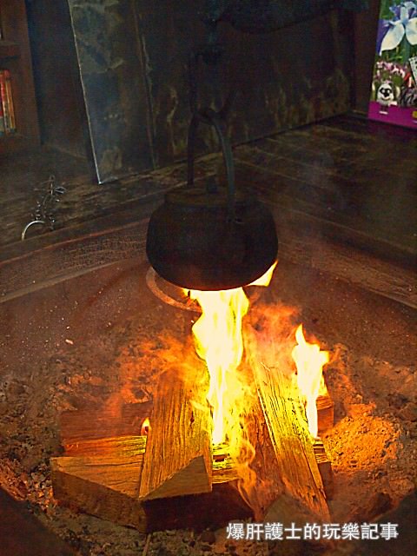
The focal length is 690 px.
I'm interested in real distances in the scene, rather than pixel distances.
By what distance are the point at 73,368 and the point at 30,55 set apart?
7.15ft

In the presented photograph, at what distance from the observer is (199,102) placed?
10.3 ft

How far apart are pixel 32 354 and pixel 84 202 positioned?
0.84 m

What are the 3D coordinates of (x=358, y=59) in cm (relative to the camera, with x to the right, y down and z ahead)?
(84, -123, 389)

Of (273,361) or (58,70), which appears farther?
(58,70)

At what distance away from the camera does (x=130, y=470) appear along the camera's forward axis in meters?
1.46

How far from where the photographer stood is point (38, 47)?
354 cm

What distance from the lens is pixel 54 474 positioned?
1.47 m

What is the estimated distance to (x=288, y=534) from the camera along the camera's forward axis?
1217mm

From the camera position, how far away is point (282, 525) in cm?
120

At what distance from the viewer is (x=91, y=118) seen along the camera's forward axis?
2861mm

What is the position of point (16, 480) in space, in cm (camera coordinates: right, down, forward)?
(-44, 46, 157)

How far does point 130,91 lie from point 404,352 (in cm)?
168

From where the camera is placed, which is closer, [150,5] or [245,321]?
[245,321]

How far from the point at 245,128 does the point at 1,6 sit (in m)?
1.39

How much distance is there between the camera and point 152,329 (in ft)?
7.13

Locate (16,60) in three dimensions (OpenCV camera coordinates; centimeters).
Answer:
(-100, -113, 361)

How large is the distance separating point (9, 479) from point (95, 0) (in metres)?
2.01

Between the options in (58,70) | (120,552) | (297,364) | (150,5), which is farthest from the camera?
(58,70)

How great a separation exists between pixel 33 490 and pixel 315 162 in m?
1.98

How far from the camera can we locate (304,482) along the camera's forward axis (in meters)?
1.47

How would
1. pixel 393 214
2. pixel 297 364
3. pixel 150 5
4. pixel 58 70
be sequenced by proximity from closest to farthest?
pixel 297 364, pixel 393 214, pixel 150 5, pixel 58 70

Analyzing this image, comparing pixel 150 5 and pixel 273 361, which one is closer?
pixel 273 361
